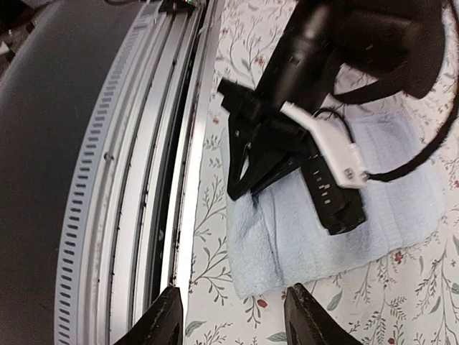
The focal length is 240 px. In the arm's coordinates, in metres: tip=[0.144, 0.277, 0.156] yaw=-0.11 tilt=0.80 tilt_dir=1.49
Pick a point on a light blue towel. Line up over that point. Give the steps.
Light blue towel: at (280, 246)
Going straight down, the gripper lands at: (238, 276)
Error right in the image ≈ 0.044 m
Error up in the image ≈ 0.027 m
Image right, in the arm's axes = (cos(yaw), sin(yaw)) = (cos(-0.11), sin(-0.11)) = (0.994, -0.110)
Image up, in the arm's axes = (-sin(yaw), cos(yaw)) = (0.110, 0.994)
Move = error right * image right + error up * image up = 0.044 * (0.994, -0.110) + 0.027 * (0.110, 0.994) = (0.047, 0.022) m
Target = tip + move = (0.144, 0.277) + (0.047, 0.022) = (0.191, 0.299) m
Distance to move = sqrt(0.047^2 + 0.022^2) = 0.052 m
Already lined up (within 0.02 m)? 0.052 >= 0.02, so no
